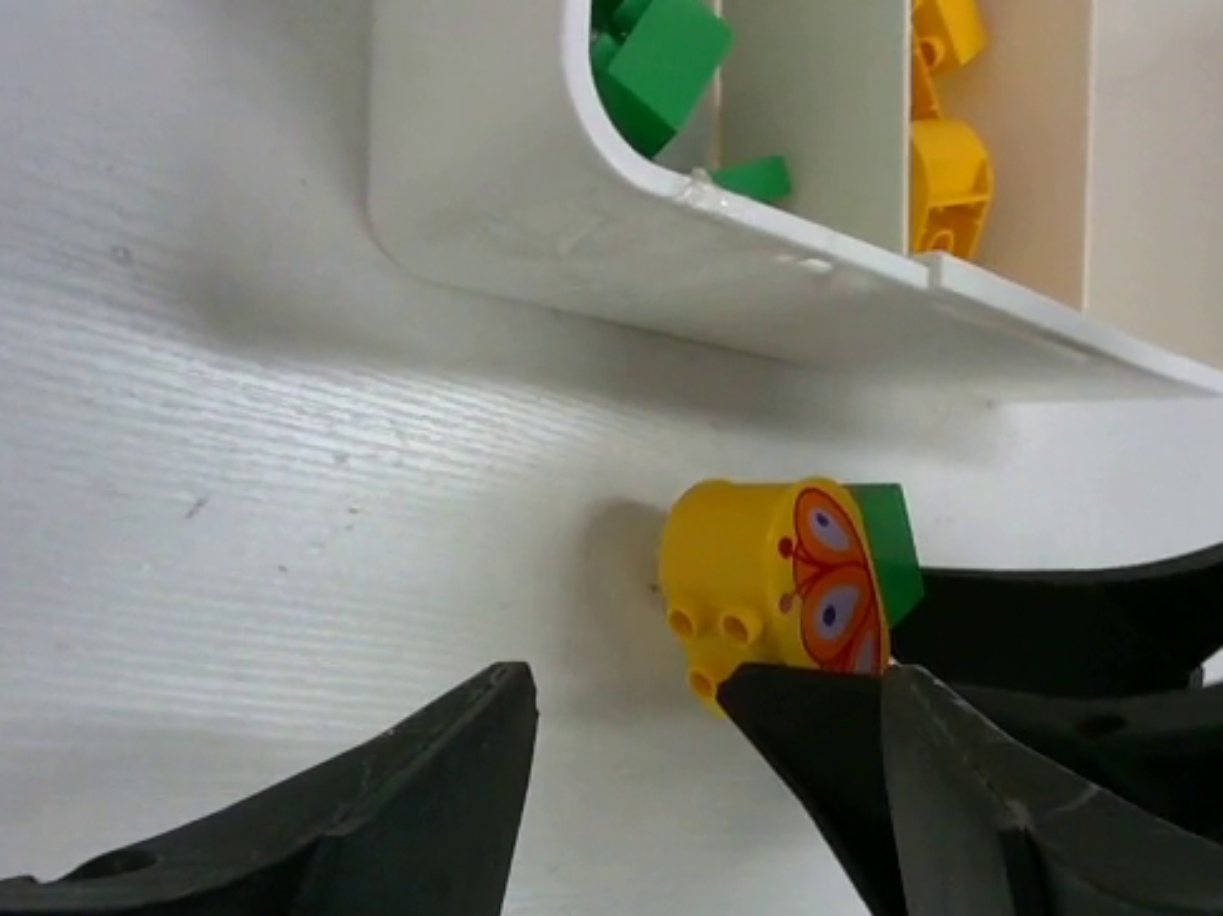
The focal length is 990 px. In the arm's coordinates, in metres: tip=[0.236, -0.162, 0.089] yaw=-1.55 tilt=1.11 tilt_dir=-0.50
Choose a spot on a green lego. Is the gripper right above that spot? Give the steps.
Green lego: pixel (884, 507)
Spot straight below the gripper: (439, 650)
Error right in the image ≈ 0.091 m
Error up in the image ≈ 0.032 m
Image right, in the arm's axes = (cos(yaw), sin(yaw)) = (cos(-1.55), sin(-1.55)) = (0.021, -1.000)
Image up, in the arm's axes = (-sin(yaw), cos(yaw)) = (1.000, 0.021)
Move = error right * image right + error up * image up = 0.091 * (0.021, -1.000) + 0.032 * (1.000, 0.021) = (0.034, -0.090) m
Target = tip + move = (0.236, -0.162) + (0.034, -0.090) = (0.270, -0.252) m
Length of the move = sqrt(0.034^2 + (-0.090)^2) = 0.096 m
Lined up (within 0.02 m)? 0.096 >= 0.02, so no
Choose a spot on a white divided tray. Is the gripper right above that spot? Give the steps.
White divided tray: pixel (1123, 91)
Spot straight below the gripper: (439, 650)
Error right in the image ≈ 0.236 m
Error up in the image ≈ 0.187 m
Image right, in the arm's axes = (cos(yaw), sin(yaw)) = (cos(-1.55), sin(-1.55)) = (0.021, -1.000)
Image up, in the arm's axes = (-sin(yaw), cos(yaw)) = (1.000, 0.021)
Move = error right * image right + error up * image up = 0.236 * (0.021, -1.000) + 0.187 * (1.000, 0.021) = (0.192, -0.232) m
Target = tip + move = (0.236, -0.162) + (0.192, -0.232) = (0.428, -0.394) m
Length of the move = sqrt(0.192^2 + (-0.232)^2) = 0.301 m
Lined up (within 0.02 m)? 0.301 >= 0.02, so no
